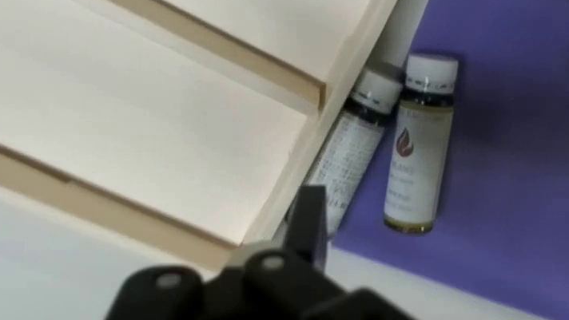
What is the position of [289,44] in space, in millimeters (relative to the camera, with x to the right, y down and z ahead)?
(3, -51, 257)

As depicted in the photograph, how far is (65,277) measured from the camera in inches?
11.56

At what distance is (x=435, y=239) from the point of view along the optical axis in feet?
0.932

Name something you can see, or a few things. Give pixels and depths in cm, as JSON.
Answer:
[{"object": "purple mat", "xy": [523, 163], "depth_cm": 27.1}]

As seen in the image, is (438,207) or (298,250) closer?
(298,250)

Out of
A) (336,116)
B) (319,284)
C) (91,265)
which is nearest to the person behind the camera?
(319,284)

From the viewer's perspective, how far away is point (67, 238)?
0.287 m

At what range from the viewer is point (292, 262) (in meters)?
0.117

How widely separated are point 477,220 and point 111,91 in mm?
179

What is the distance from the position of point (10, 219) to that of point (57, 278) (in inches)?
1.35

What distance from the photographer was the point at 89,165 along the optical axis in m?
0.276

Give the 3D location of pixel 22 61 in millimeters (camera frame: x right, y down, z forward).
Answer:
(-107, -41, 263)

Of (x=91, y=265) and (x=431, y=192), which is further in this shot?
(x=91, y=265)

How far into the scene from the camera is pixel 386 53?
258 mm

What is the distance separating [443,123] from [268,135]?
0.079 m

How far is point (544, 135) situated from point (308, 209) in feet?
0.572

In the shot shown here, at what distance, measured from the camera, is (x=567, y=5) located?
24.8 cm

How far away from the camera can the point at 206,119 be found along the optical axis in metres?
0.269
